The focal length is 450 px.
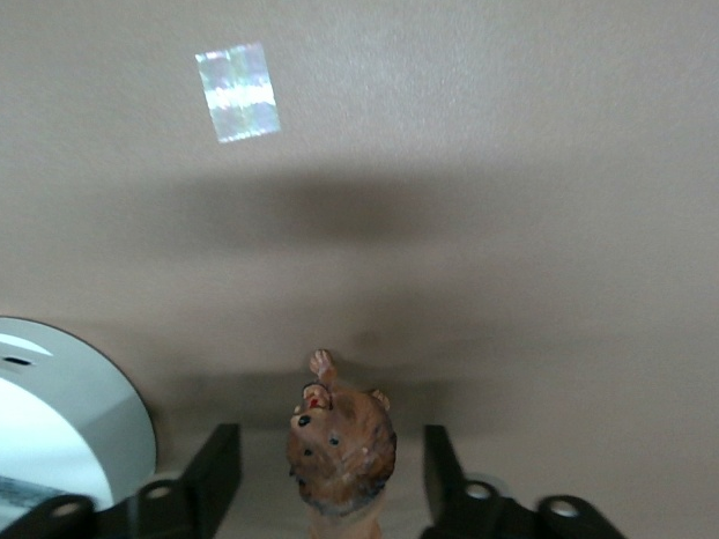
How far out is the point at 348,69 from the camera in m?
0.159

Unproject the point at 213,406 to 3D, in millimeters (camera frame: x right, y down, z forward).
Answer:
(-64, 60, 195)

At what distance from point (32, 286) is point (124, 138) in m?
0.073

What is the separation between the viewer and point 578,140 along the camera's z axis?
0.543 ft

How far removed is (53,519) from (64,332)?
0.107m

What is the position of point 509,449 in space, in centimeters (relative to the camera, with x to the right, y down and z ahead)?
(6.8, 8.2, 20.1)

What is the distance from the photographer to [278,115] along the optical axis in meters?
0.162

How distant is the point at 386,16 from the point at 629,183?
0.109m

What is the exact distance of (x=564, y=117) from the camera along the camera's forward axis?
0.163m

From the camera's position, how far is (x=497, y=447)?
201 millimetres

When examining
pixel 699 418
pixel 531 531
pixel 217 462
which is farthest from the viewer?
pixel 699 418

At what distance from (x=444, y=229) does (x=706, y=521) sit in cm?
19.5

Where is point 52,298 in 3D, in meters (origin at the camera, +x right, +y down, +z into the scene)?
(-0.125, 0.012, 0.181)

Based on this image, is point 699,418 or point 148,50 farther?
point 699,418

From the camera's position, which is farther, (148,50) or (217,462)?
(148,50)

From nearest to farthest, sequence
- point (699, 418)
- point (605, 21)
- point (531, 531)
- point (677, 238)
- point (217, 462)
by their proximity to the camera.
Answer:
point (531, 531), point (217, 462), point (605, 21), point (677, 238), point (699, 418)

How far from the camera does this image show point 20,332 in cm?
17.6

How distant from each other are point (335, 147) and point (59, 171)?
10.4 centimetres

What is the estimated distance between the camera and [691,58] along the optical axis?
0.158m

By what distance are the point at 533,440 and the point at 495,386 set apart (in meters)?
0.034

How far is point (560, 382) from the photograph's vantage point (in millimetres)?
193

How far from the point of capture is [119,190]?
169 mm

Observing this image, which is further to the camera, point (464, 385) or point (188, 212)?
point (464, 385)
